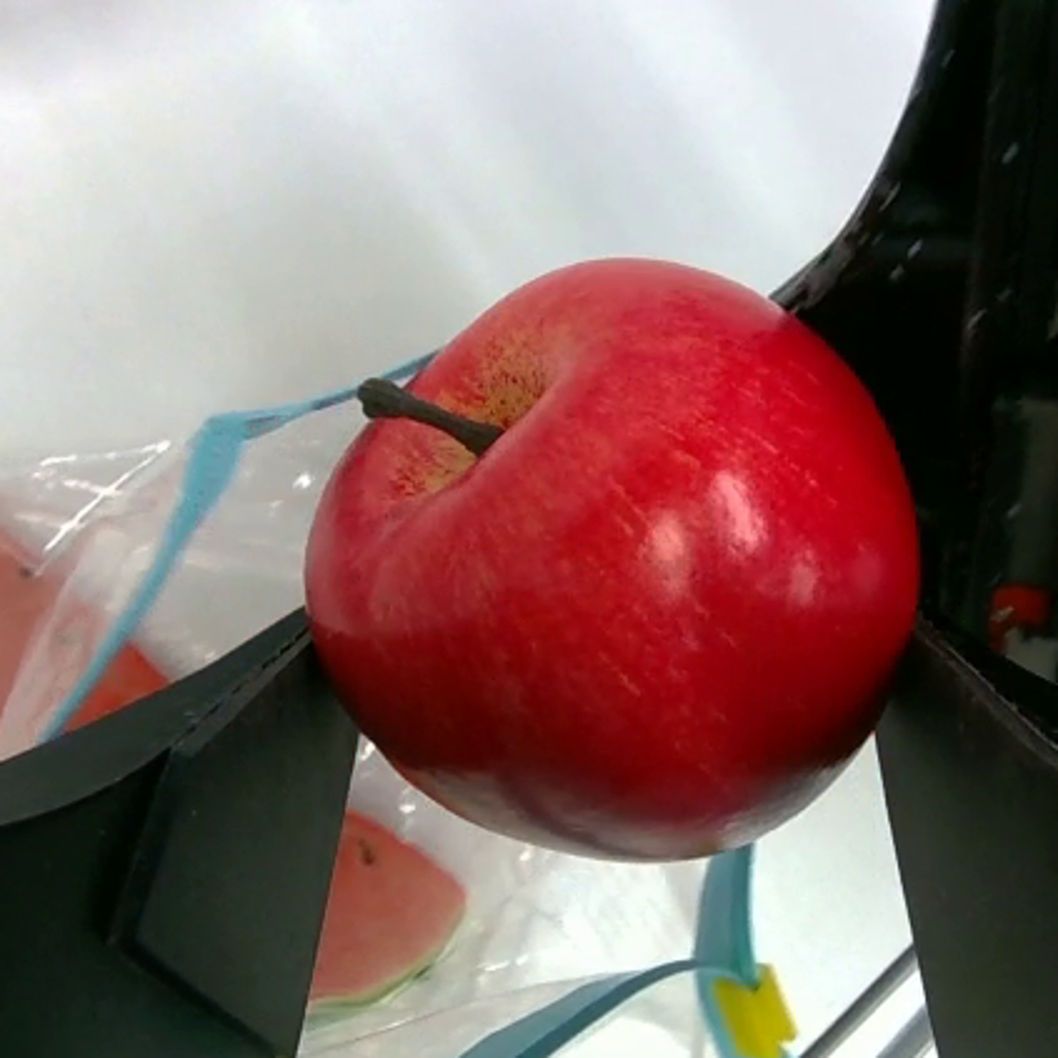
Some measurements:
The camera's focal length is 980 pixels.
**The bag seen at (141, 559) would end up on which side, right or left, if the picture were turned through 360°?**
Left

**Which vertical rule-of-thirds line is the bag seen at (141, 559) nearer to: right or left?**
Left

